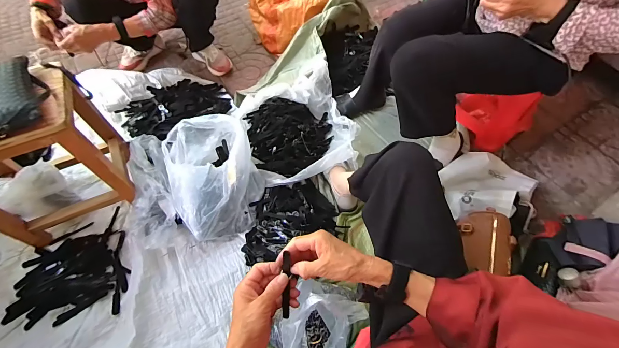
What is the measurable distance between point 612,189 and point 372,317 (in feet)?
3.055

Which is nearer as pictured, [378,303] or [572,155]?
[378,303]

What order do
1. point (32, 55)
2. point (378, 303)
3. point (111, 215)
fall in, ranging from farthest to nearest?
point (32, 55) > point (111, 215) > point (378, 303)

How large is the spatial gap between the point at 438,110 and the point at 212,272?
2.456ft

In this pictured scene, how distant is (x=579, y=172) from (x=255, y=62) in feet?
4.057

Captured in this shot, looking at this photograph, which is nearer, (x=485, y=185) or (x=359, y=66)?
(x=485, y=185)

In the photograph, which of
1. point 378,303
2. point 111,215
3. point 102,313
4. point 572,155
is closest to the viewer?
point 378,303

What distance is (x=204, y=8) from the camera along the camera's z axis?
0.982 metres

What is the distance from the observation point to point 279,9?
1176 mm

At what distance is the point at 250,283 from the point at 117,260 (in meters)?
0.620

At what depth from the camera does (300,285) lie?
696 mm

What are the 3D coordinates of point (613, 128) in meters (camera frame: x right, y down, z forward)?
(1.063, -0.159, 1.047)

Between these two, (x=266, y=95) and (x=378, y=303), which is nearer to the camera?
(x=378, y=303)

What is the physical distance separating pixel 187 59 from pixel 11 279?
93.2 centimetres

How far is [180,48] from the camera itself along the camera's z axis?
1.246 m

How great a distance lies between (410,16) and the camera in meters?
0.694

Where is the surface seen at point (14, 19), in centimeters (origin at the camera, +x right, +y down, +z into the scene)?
(-132.5, -69.2, 134.4)

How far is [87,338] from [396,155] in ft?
2.716

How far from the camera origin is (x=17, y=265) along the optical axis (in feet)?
2.656

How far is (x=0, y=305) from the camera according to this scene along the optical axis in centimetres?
75.3

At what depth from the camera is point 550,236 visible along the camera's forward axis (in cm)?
78.9

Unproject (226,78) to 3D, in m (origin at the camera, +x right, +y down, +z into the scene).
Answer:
(-0.333, -0.380, 1.197)

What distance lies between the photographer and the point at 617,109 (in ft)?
3.543
